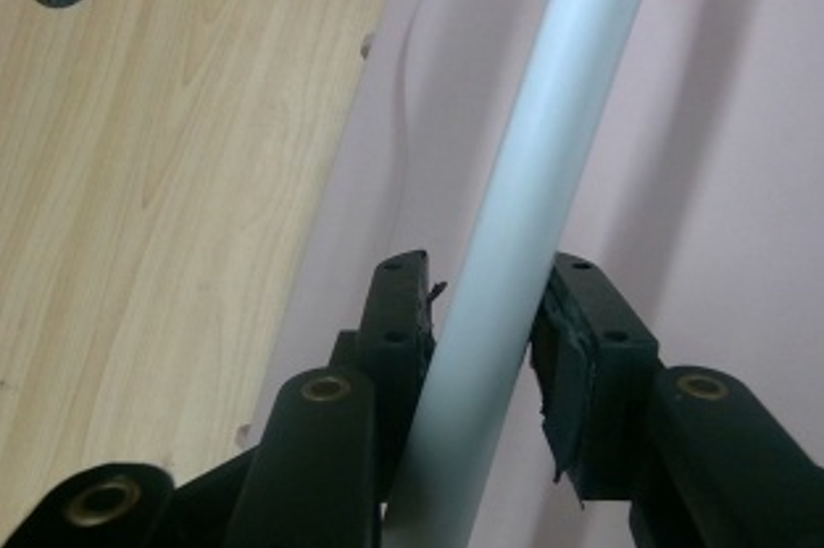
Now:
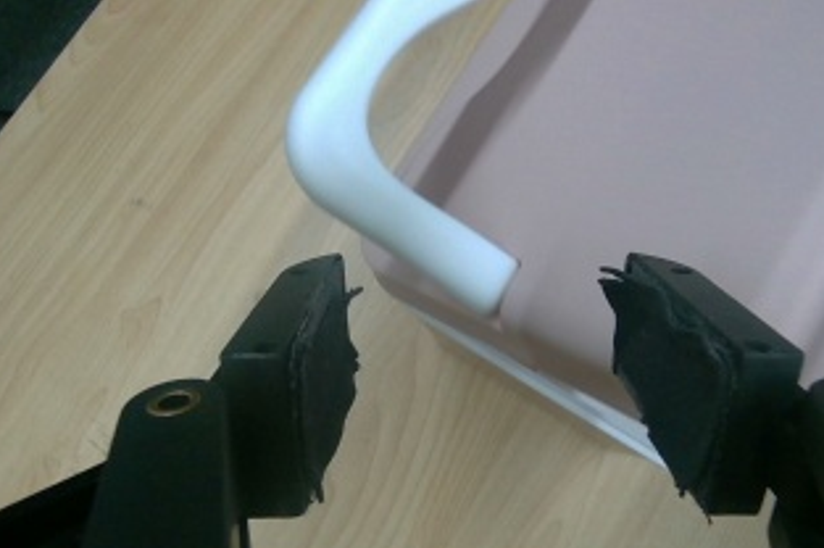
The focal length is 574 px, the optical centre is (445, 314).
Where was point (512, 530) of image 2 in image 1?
out of view
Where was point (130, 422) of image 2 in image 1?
on the gripper
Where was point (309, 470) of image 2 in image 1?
on the gripper
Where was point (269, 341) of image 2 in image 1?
on the gripper
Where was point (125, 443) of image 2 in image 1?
on the gripper
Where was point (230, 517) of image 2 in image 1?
on the gripper
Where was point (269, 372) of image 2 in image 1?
on the gripper
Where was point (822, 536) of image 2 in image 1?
on the gripper
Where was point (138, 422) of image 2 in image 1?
on the gripper
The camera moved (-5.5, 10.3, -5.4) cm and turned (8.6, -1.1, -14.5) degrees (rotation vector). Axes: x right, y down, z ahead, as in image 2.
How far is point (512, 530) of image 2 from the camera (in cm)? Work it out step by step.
In image 1: out of view, so can't triangulate
Depth ≈ 32.9 cm
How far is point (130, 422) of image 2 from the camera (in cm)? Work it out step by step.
In image 1: it moves with the camera, so can't triangulate
Depth ≈ 7.0 cm
